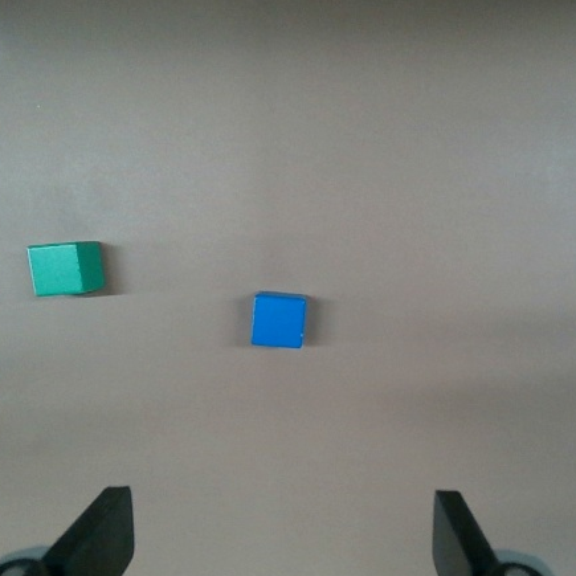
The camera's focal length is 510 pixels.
(1) Suppose the camera faces due south. Is the blue block at (277,321) on the east or west side of the green cube at (65,270)?
Solution: West
(2) Is the statement 'the green cube at (65,270) is to the left of the gripper, as the camera sees it' false or true?
Solution: True
